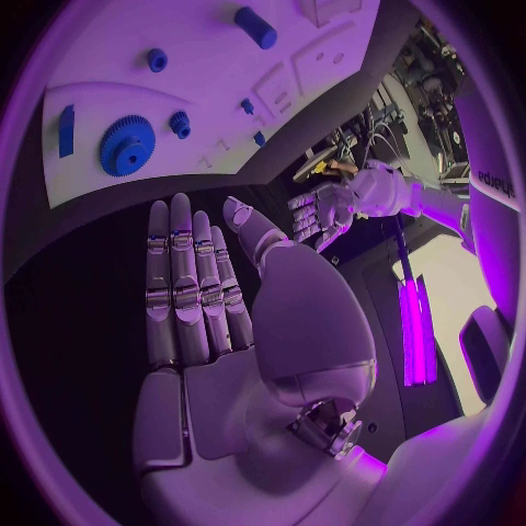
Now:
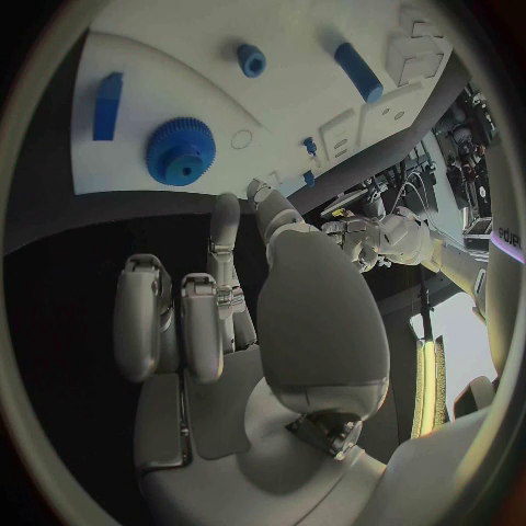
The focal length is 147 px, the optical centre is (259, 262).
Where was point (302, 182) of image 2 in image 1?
[255, 145]
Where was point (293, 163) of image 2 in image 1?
[237, 128]
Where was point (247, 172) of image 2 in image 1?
[193, 147]
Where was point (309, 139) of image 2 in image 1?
[245, 101]
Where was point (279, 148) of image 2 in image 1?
[217, 117]
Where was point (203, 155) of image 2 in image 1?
[143, 141]
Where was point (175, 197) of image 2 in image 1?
[134, 188]
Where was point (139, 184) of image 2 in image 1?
[99, 183]
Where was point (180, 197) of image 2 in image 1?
[138, 186]
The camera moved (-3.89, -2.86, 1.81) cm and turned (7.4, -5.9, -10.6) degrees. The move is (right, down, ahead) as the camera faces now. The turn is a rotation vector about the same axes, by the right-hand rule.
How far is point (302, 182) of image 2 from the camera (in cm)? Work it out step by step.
Match in image 1: (255, 145)
Lens distortion: too large to triangulate
Depth by eye ~ 32.4 cm
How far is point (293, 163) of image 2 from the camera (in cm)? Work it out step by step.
Match in image 1: (237, 128)
Lens distortion: too large to triangulate
Depth by eye ~ 22.5 cm
